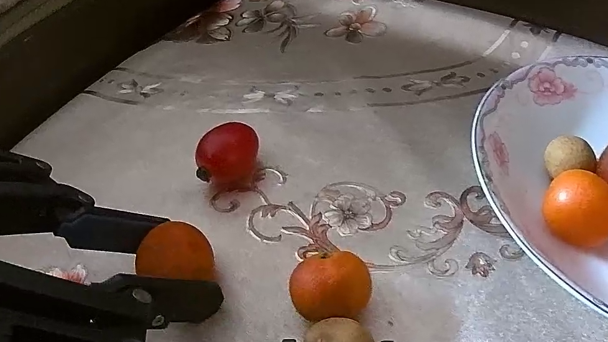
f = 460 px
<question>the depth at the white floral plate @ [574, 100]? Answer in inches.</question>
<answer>9.1in</answer>
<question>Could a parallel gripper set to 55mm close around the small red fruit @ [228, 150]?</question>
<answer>yes</answer>
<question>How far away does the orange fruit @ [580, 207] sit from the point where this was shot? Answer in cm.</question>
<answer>16.8cm</answer>
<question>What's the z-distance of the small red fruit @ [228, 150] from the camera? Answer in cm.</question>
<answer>22.1cm</answer>
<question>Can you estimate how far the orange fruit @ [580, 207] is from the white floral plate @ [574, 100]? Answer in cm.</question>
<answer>9.9cm</answer>
